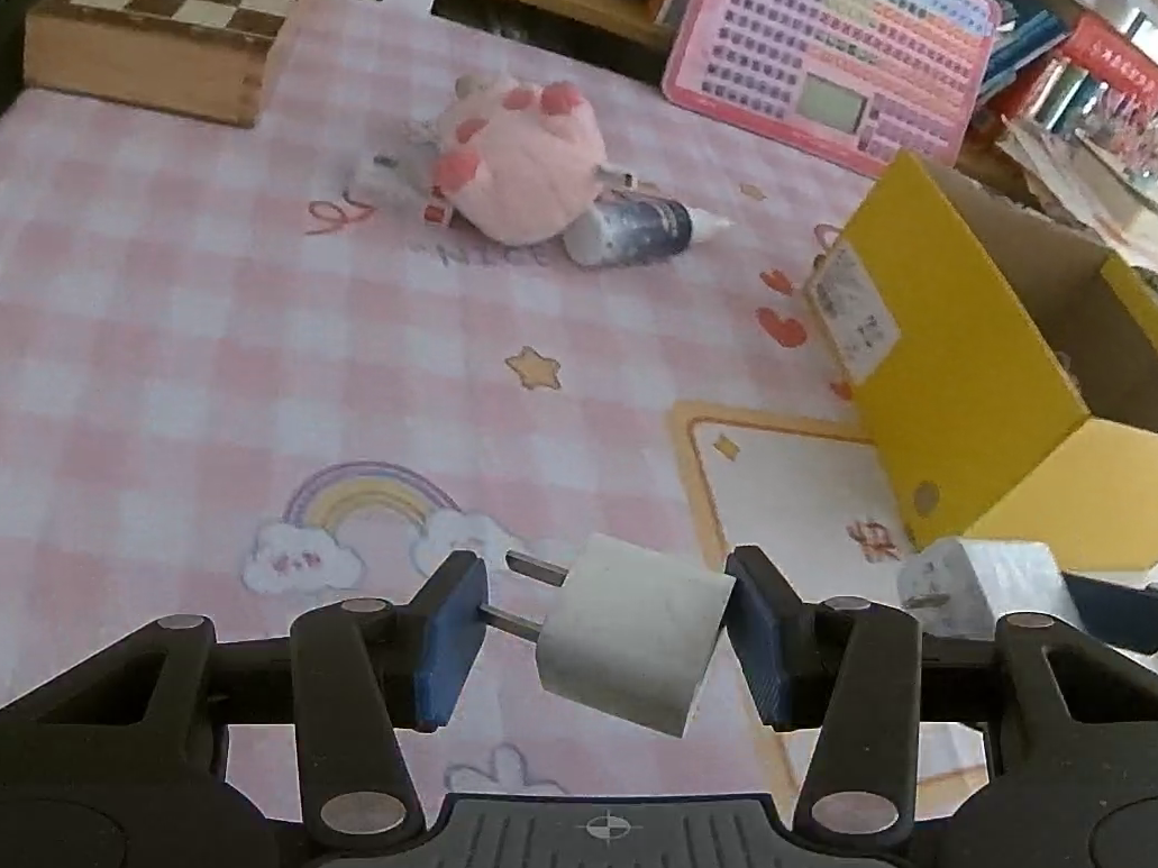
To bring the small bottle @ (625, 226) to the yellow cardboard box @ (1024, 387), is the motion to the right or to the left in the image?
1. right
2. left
1.
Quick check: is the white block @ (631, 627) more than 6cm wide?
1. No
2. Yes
1.
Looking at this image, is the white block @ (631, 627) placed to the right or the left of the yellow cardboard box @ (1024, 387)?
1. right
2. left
2.
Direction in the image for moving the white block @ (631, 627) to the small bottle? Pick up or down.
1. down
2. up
2.
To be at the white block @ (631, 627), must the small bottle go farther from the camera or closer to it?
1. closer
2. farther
1.
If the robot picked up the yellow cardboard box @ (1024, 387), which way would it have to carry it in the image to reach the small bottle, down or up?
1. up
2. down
1.
